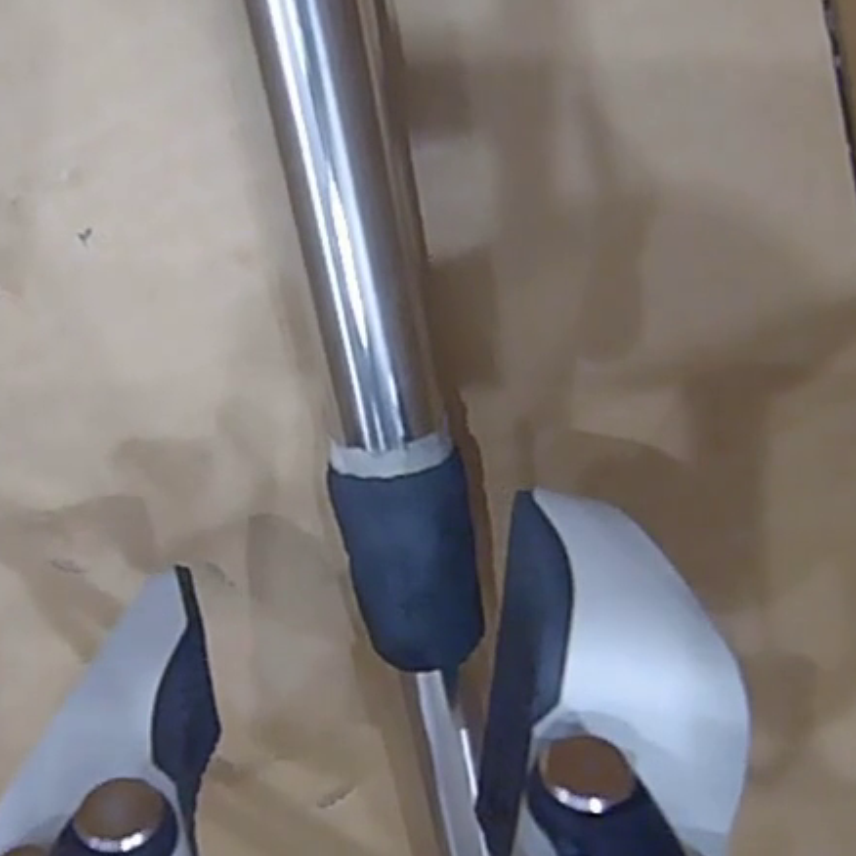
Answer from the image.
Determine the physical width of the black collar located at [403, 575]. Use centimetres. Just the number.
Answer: 1.9
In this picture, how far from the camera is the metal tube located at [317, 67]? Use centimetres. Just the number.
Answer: 10.9
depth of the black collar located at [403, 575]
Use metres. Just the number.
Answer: 0.139
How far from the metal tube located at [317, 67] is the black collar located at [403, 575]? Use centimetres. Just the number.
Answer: 6.9
